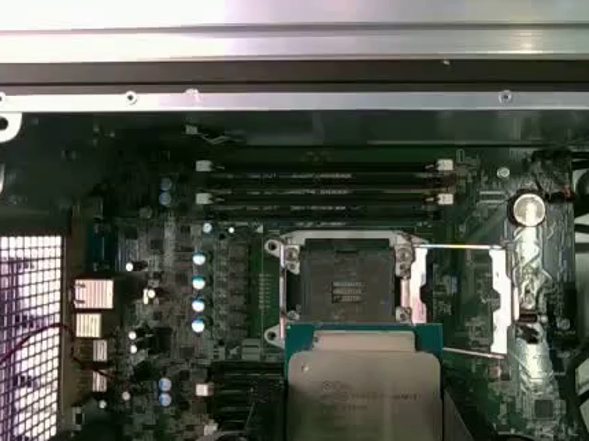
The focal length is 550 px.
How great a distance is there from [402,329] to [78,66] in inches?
5.88

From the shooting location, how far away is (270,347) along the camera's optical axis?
1.135ft

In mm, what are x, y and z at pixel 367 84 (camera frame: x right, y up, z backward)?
(27, 50, -194)

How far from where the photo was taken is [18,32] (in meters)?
0.38

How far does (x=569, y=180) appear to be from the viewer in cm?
33.0

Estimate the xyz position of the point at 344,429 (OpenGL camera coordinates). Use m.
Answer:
(0.014, -0.058, -0.153)

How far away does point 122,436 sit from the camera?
0.35m

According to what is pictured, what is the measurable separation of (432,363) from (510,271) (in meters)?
0.21

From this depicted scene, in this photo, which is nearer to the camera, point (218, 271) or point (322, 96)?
point (322, 96)

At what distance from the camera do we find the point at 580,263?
1.127 feet

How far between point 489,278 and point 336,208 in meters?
0.10

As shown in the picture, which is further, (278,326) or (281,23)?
(281,23)

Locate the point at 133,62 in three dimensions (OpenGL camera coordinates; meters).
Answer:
(-0.059, 0.059, -0.202)

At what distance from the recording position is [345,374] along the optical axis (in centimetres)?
15.3

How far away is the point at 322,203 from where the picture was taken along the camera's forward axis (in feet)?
1.12

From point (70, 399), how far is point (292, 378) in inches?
8.88

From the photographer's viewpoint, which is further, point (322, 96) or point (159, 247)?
point (159, 247)

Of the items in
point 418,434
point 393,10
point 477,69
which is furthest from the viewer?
point 393,10

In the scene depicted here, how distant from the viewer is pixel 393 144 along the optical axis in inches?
13.30

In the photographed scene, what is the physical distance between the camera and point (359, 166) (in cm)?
34.1

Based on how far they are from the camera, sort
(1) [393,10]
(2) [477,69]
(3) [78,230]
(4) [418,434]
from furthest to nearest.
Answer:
(1) [393,10], (3) [78,230], (2) [477,69], (4) [418,434]

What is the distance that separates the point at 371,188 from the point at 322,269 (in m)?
0.06

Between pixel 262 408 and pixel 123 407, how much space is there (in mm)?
245
